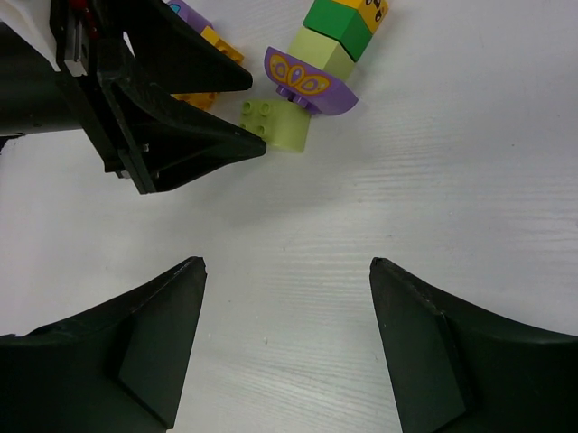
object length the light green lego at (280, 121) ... 4.9 cm
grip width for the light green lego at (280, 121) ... 3.1 cm
